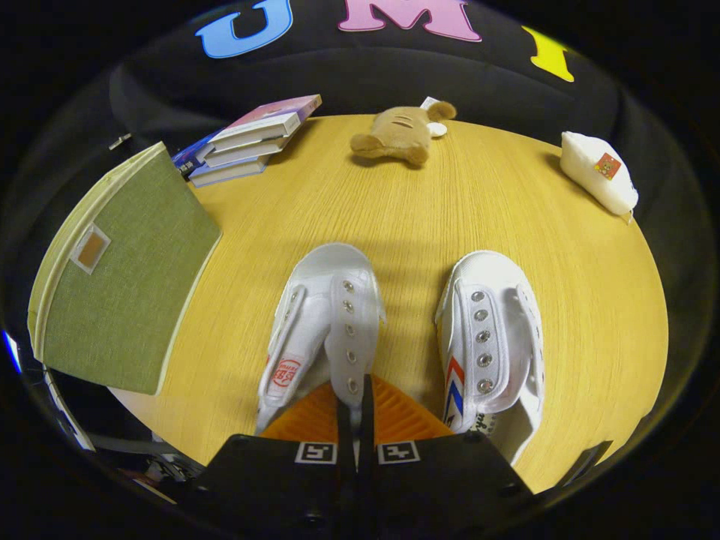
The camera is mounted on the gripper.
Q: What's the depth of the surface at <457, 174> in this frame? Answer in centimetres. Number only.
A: 31.7
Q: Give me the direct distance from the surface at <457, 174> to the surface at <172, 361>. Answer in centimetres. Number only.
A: 47.3
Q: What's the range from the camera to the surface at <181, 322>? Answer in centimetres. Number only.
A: 23.3
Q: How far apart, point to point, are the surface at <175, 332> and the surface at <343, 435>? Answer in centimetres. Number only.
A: 25.6
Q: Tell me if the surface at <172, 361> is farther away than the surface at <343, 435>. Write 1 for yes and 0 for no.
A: 1
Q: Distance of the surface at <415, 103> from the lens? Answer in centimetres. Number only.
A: 48.5
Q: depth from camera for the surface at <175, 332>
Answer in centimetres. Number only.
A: 22.1
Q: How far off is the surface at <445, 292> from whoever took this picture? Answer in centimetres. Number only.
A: 20.1
